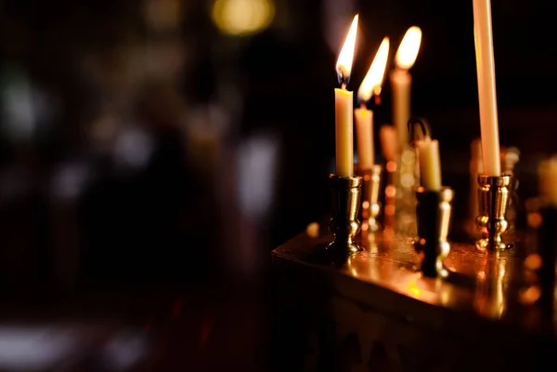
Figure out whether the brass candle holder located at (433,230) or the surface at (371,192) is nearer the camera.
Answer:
brass candle holder located at (433,230)
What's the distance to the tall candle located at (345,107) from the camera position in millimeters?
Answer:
298
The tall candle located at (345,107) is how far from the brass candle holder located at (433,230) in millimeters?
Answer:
67
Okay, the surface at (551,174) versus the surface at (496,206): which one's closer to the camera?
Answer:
surface at (551,174)
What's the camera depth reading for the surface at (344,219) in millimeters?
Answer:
309
